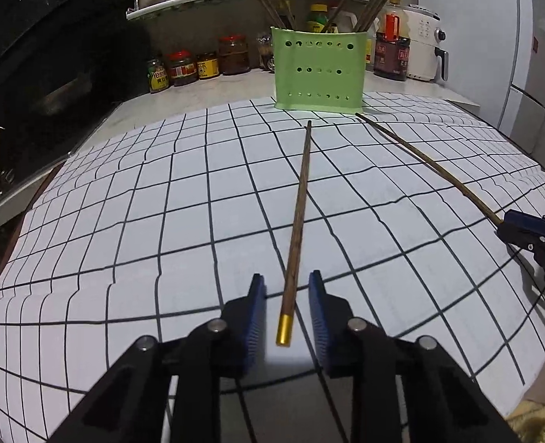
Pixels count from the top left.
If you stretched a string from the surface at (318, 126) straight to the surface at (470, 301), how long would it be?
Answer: 25.5 cm
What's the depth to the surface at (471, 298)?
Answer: 10.7 cm
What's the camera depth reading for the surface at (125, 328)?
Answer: 11.2 cm
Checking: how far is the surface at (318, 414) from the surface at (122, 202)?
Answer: 23.3 cm
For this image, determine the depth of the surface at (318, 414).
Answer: 8.1 cm
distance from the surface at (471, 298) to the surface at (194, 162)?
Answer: 27.4 cm
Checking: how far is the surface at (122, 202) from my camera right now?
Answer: 19.9 cm
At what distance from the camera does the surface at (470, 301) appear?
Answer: 10.6 cm
